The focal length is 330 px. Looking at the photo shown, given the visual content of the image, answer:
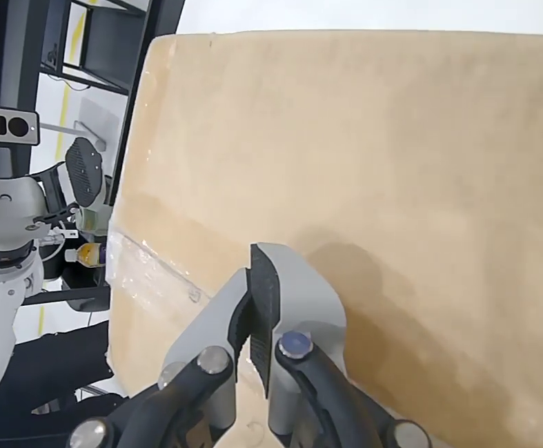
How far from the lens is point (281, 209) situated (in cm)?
13.4

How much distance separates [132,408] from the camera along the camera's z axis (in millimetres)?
69

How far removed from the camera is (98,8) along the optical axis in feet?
4.90

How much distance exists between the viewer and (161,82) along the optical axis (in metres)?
0.20

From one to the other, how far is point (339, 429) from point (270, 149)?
107 mm

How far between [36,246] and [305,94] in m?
0.34

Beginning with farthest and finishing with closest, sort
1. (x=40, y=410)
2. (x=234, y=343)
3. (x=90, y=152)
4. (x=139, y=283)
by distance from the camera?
(x=40, y=410) > (x=90, y=152) > (x=139, y=283) > (x=234, y=343)

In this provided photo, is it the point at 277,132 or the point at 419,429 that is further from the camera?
the point at 277,132

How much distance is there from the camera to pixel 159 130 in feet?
0.65

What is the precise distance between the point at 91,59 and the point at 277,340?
1863 millimetres

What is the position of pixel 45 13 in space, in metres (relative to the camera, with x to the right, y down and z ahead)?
(-0.325, -0.301, 0.469)

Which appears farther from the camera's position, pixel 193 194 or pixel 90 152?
pixel 90 152

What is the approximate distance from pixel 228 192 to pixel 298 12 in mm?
284

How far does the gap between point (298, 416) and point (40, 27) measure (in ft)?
2.02

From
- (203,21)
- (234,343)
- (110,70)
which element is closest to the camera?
(234,343)

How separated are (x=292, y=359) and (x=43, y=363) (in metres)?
0.83

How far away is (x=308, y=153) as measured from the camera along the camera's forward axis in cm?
13.1

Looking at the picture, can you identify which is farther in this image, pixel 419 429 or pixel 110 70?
pixel 110 70

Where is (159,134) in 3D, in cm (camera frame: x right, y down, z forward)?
(-6.7, -5.2, 19.8)

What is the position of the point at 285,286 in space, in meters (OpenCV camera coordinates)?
(0.003, 0.017, 0.090)

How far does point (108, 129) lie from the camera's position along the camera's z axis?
170.6cm

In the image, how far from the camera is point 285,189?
0.13 m

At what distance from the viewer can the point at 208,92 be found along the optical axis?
0.17 m
